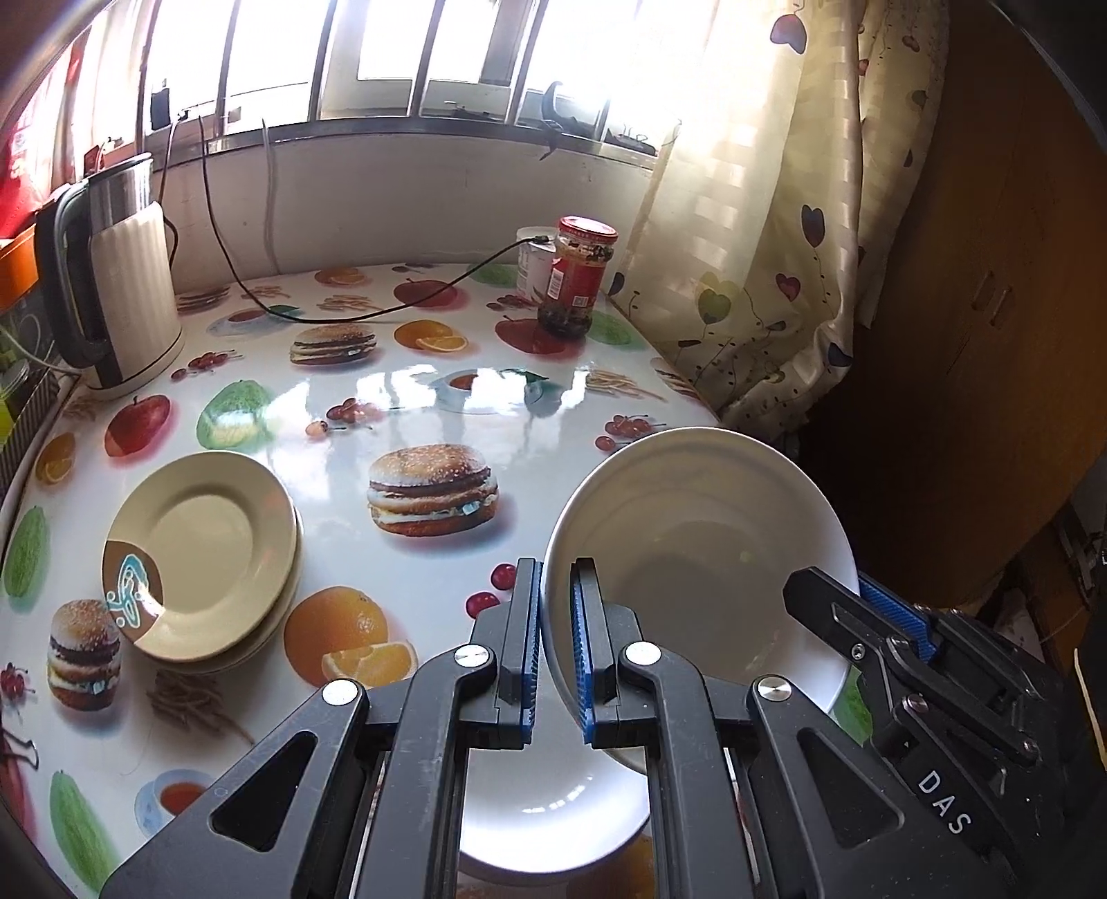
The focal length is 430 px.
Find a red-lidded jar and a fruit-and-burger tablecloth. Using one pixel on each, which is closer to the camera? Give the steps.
Red-lidded jar: pixel (578, 277), depth ≈ 43.1 cm
Fruit-and-burger tablecloth: pixel (430, 409), depth ≈ 35.4 cm
Comparison: 35.4 < 43.1
Answer: fruit-and-burger tablecloth
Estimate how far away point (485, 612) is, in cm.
9.6
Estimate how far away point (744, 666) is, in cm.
13.9
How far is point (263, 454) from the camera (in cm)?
27.8
